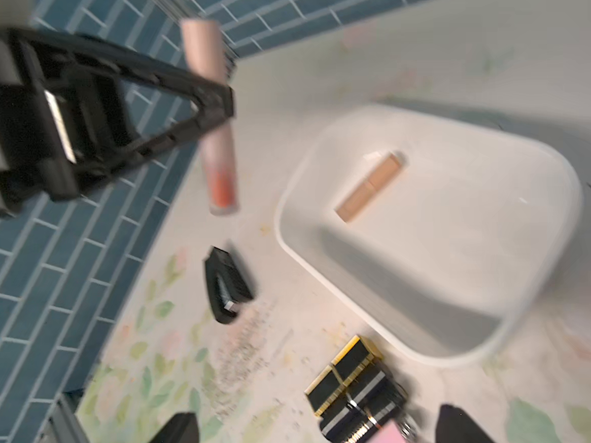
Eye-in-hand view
the move, not forward, that aims the claw at the pale pink tube?
left: 57 millimeters, up: 82 millimeters
How far ahead of your fingertips is the pale pink tube, counting only the way the gripper faces?
129 millimeters
